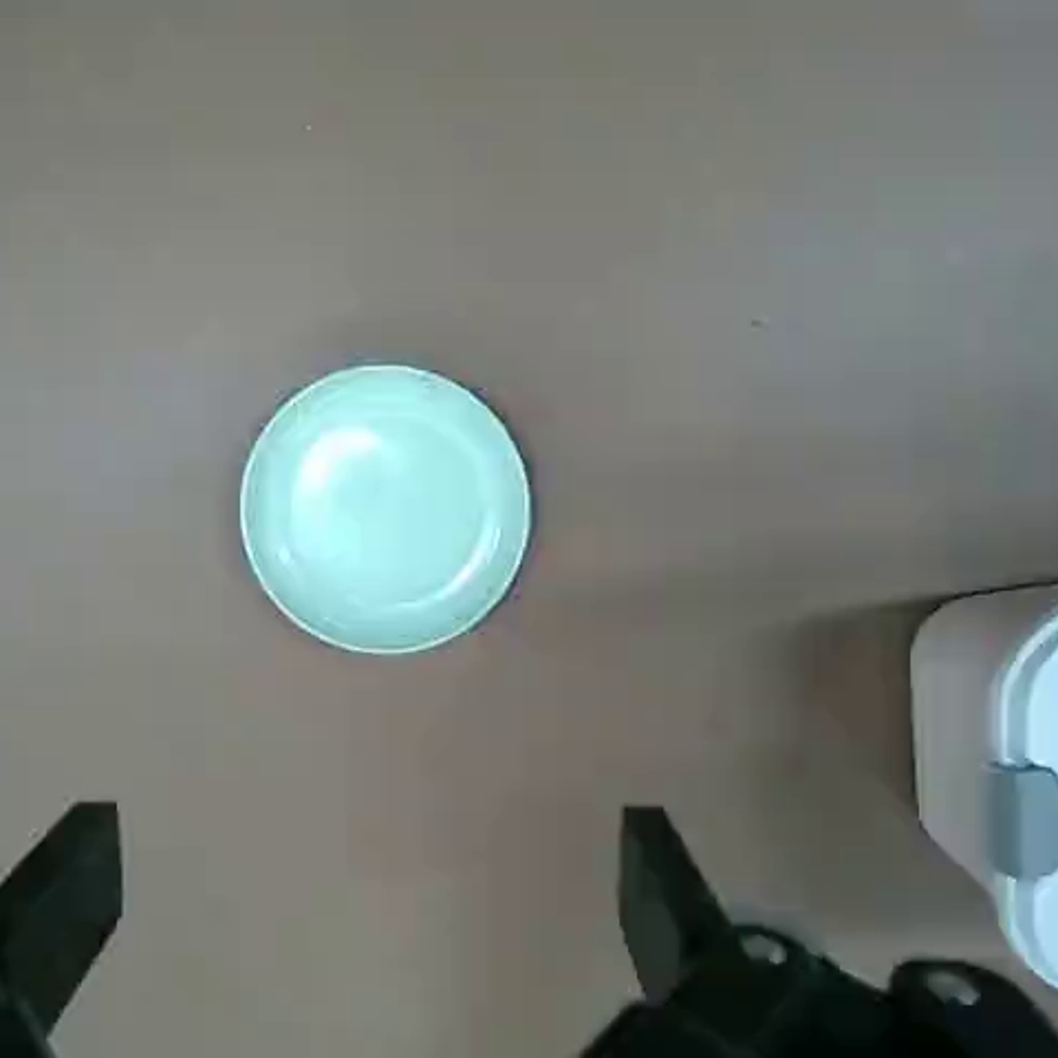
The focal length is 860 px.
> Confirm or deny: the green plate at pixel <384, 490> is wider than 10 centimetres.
yes
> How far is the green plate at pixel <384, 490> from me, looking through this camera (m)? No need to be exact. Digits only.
0.60
